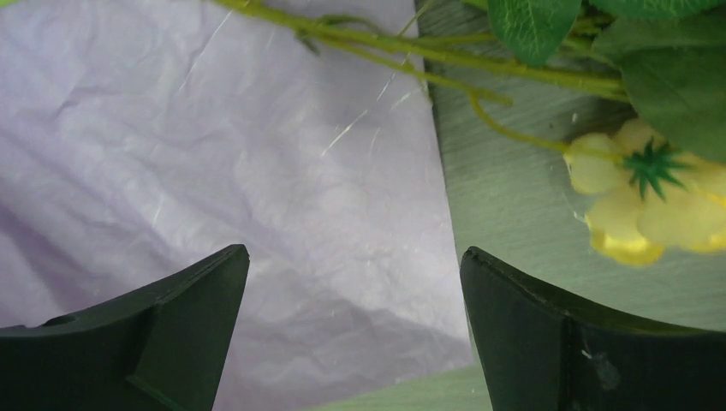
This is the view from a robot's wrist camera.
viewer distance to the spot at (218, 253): 13.1 cm.
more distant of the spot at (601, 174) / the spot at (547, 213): The spot at (547, 213).
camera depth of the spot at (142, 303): 8.7 cm.
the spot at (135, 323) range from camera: 7.7 cm.
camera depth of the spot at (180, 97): 18.4 cm.
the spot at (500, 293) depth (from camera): 10.9 cm.
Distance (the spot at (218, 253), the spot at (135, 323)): 5.5 cm.
